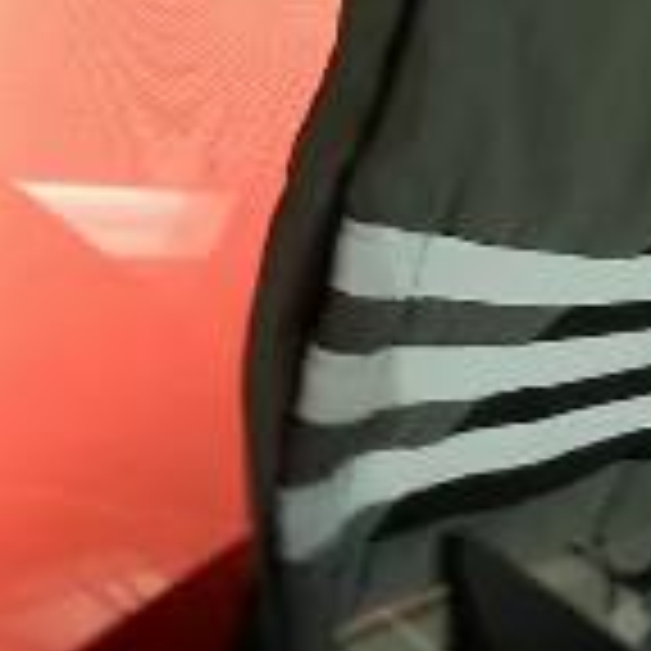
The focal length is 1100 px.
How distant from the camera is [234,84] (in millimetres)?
134

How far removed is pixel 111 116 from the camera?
0.125m

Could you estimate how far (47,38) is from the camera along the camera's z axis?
114 mm

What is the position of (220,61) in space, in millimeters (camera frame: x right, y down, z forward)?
(-12, -31, 131)

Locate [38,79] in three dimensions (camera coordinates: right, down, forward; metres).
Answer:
(-0.030, -0.026, 0.116)

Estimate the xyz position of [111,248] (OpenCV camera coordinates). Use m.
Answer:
(-0.027, -0.010, 0.137)

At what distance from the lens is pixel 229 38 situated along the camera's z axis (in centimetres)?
13.0

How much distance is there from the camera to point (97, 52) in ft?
0.390

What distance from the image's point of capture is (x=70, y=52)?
11.7cm

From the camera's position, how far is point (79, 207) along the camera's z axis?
0.130 m

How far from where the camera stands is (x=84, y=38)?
0.383 ft

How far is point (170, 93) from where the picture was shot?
12.9 centimetres
